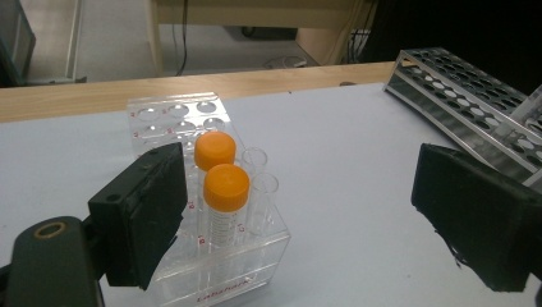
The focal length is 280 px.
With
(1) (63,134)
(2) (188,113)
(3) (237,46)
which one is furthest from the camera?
(3) (237,46)

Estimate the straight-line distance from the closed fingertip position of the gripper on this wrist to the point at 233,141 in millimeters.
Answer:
45

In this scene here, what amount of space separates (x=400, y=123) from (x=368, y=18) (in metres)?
1.560

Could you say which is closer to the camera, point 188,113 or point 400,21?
point 188,113

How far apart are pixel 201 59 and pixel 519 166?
1.800 m

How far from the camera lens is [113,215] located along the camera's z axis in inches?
2.43

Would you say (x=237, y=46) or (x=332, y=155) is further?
(x=237, y=46)

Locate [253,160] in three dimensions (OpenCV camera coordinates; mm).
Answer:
(-10, 4, 160)

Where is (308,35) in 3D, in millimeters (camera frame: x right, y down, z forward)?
(293, -914, 2135)

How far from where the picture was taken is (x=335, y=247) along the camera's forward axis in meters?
0.247

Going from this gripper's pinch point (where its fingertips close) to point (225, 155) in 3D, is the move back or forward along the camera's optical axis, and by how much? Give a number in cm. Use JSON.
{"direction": "forward", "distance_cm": 2.6}

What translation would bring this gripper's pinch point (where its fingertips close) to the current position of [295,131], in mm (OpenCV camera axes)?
(23, -31, 245)

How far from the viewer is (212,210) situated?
13.0cm

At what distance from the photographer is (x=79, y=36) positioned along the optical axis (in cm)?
178.0

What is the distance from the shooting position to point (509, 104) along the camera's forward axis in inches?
14.36

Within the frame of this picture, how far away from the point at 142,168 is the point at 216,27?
245.0 cm

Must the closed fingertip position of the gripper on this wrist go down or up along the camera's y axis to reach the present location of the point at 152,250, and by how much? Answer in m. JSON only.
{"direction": "down", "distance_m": 0.024}

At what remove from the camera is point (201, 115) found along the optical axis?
0.235m

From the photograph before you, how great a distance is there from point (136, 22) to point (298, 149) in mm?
2257

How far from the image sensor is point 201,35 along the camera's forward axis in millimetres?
2104

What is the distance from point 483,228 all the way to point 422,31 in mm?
1403

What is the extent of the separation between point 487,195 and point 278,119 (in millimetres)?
302

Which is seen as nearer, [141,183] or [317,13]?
[141,183]

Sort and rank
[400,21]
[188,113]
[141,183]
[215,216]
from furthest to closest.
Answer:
[400,21] > [188,113] > [215,216] > [141,183]

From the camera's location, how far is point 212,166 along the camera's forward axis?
137mm

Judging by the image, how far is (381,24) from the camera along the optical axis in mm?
1386

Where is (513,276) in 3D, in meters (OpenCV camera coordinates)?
(0.061, 0.031, 0.070)
